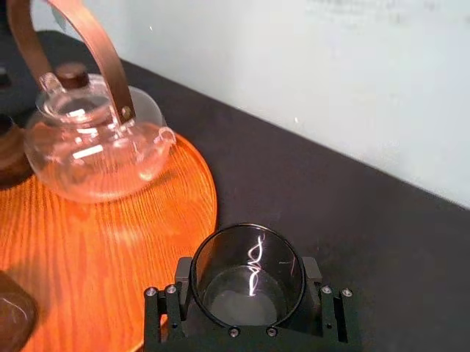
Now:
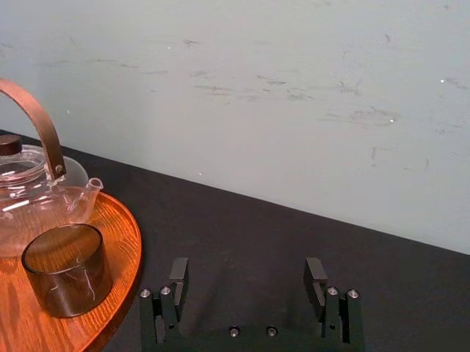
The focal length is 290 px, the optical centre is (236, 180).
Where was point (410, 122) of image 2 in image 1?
out of view
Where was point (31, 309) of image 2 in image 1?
[97, 270]
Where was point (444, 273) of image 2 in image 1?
out of view
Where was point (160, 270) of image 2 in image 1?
hidden
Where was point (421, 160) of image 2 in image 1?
out of view
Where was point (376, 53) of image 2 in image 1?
out of view
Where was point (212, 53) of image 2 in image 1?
out of view
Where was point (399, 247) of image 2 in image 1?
out of view
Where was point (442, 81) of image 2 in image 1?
out of view
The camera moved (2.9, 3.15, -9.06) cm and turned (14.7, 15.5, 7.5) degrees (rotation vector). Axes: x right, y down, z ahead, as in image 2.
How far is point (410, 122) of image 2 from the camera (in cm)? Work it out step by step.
Match in image 1: out of view, so can't triangulate
Depth ~ 33.5 cm
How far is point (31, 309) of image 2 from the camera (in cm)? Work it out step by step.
Match in image 1: (97, 270)
Lens distortion: small
Corrected for the turn = (97, 270) rotated by (-14.7, -15.5, -7.5) degrees = (-26, 424)
Parallax in y = 424 - 309 = 115 px
Pixels from centre = 424 - 180 = 244 px
Depth = (focal length * move down - pixels from centre * move ahead) / parallax = (290 * 3.15 - 244 * (-9.06)) / 115 = (913.5 - (-2210.64)) / 115 = 3124.14 / 115 = 27.2 cm
